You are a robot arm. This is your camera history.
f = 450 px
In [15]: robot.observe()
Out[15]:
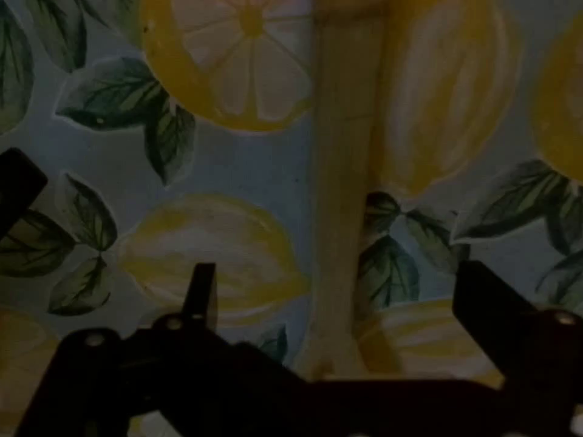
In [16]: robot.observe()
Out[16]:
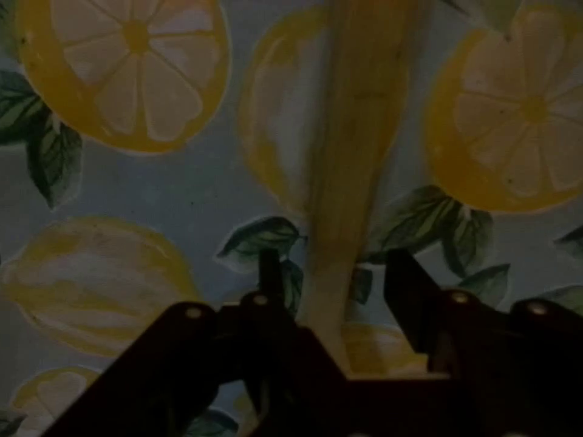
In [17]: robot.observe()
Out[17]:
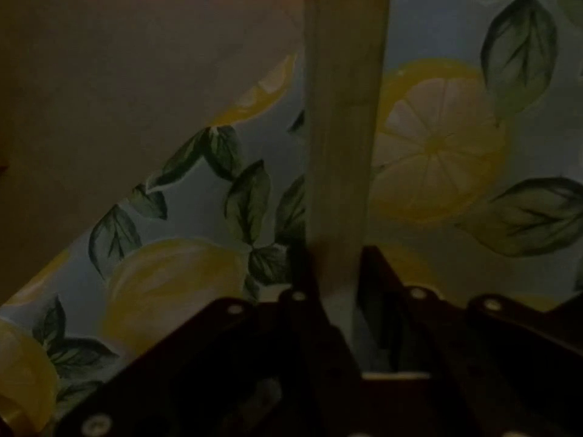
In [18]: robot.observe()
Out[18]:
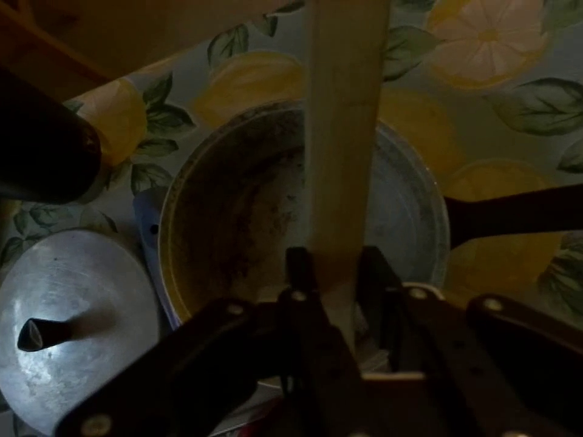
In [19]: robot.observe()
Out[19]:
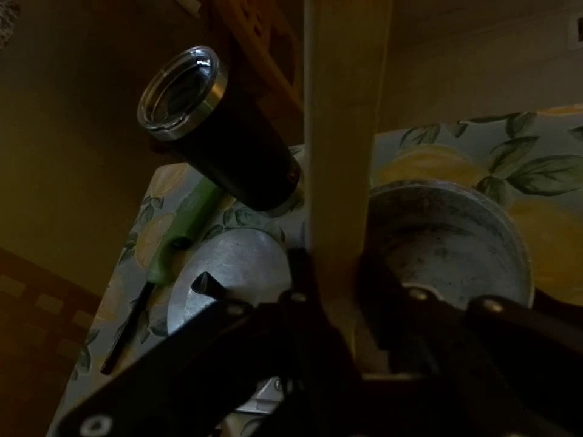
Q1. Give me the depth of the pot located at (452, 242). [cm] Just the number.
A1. 37.5

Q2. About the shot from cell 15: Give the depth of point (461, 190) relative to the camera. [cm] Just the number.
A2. 19.1

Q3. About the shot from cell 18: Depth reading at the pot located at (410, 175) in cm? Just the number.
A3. 25.5

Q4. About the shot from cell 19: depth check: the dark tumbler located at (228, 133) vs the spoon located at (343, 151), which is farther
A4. dark tumbler

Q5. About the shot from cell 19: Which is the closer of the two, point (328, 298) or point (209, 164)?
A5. point (328, 298)

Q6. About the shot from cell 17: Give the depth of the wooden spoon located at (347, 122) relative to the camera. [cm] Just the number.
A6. 13.1

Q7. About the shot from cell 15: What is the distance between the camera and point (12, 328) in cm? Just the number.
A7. 21.8

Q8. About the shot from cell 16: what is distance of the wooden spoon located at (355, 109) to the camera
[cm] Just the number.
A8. 17.1

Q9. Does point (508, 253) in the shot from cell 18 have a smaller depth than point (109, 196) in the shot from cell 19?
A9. Yep

